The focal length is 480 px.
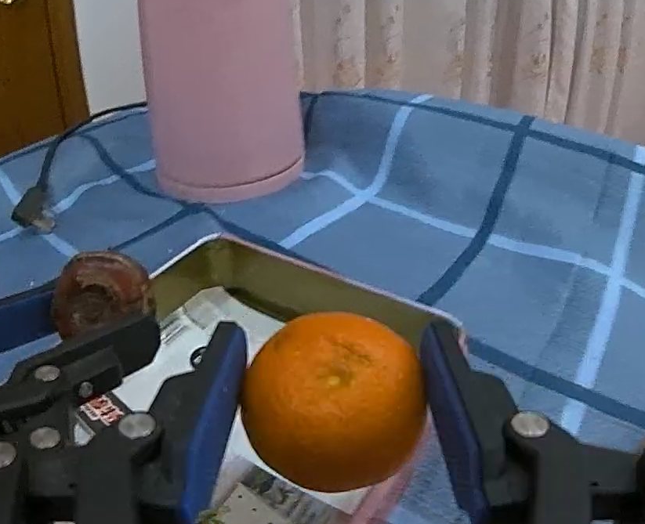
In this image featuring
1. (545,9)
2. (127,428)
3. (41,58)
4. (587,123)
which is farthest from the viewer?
(587,123)

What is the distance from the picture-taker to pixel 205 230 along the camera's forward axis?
0.345m

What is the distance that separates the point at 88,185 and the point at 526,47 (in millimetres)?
1240

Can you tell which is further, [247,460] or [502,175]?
[502,175]

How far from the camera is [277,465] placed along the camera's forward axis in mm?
106

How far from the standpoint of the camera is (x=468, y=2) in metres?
1.096

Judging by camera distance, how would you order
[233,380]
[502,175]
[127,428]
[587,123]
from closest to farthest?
[127,428] → [233,380] → [502,175] → [587,123]

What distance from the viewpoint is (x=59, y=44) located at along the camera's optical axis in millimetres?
855

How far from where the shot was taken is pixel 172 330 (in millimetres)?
254

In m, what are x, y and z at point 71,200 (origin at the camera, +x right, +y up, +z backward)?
(-0.223, 0.050, -0.383)

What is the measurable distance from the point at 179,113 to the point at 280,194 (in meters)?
0.106

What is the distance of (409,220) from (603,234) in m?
0.147

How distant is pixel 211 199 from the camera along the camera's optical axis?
38.2 centimetres

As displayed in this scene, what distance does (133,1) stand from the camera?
0.873 m

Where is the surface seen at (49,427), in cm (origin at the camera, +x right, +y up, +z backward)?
(-6.4, -4.0, -9.5)

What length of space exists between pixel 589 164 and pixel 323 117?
25.1 centimetres

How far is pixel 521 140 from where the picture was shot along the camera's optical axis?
1.162ft

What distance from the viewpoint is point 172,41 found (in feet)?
1.049

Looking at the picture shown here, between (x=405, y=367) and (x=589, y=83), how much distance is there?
1.719m

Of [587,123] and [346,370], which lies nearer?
[346,370]

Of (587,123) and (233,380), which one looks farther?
(587,123)

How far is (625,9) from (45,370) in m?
1.935

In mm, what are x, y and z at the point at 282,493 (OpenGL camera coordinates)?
(-17, -96, -182)
